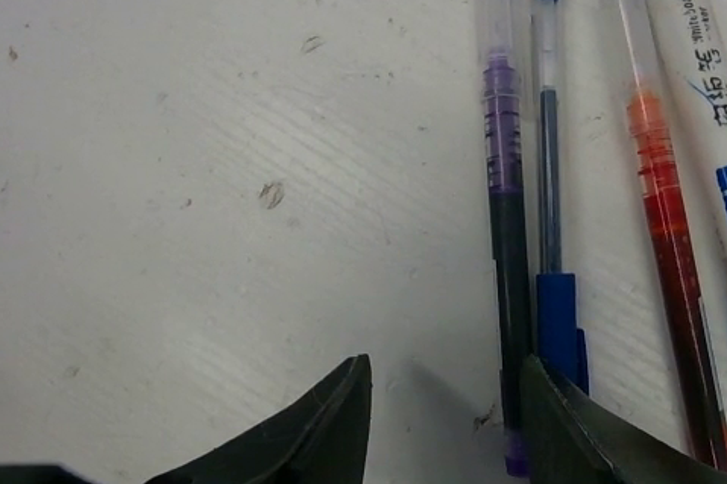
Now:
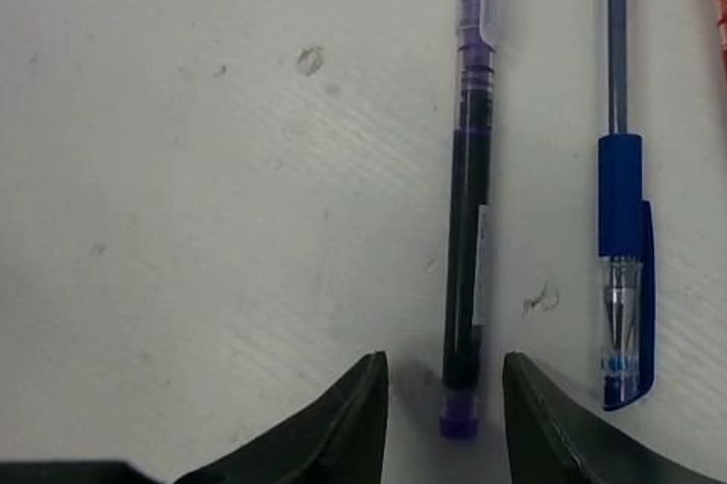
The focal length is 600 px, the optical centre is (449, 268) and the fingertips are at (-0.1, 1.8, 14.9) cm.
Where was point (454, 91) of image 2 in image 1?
[405, 227]
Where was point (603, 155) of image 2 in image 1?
[540, 291]
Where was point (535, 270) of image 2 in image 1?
[484, 391]
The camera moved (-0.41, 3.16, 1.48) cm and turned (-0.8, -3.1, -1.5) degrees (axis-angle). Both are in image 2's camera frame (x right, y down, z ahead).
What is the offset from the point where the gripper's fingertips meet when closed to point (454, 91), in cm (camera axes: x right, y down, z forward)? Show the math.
In image 1: (405, 227)
Lens distortion: small
Corrected for the turn = (405, 227) rotated by (0.8, 3.1, 1.5) degrees = (439, 218)
Parallax in y = 218 - 91 = 127 px
Pixels from centre = 218 - 268 = -50 px
Depth = (focal length · move down - pixels from centre · move ahead) / parallax = (600 · 3.16 - (-50) · 1.48) / 127 = (1896 - (-74)) / 127 = 1970 / 127 = 15.5 cm
Right of the camera = (x - centre x) · depth / focal length = (454 - 449) · 15.5 / 600 = 0.1 cm
Down from the camera = (y - centre y) · depth / focal length = (91 - 268) · 15.5 / 600 = -4.6 cm
Offset = (right, down, depth) - fingertips = (0.1, -4.6, 15.5) - (-0.1, 1.8, 14.9) = (0.2, -6.4, 0.6) cm
Would closing now pinch that exact spot? no
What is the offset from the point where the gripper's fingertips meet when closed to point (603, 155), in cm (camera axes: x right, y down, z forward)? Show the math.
In image 1: (540, 291)
Lens distortion: small
Corrected for the turn = (540, 291) rotated by (0.8, 3.1, 1.5) degrees = (573, 286)
Parallax in y = 286 - 155 = 131 px
Pixels from centre = 286 - 268 = 18 px
Depth = (focal length · move down - pixels from centre · move ahead) / parallax = (600 · 3.16 - 18 · 1.48) / 131 = (1896 - 26.64) / 131 = 1869.36 / 131 = 14.3 cm
Right of the camera = (x - centre x) · depth / focal length = (603 - 449) · 14.3 / 600 = 3.7 cm
Down from the camera = (y - centre y) · depth / focal length = (155 - 268) · 14.3 / 600 = -2.7 cm
Offset = (right, down, depth) - fingertips = (3.7, -2.7, 14.3) - (-0.1, 1.8, 14.9) = (3.8, -4.5, -0.6) cm
Would closing now pinch that exact spot? no
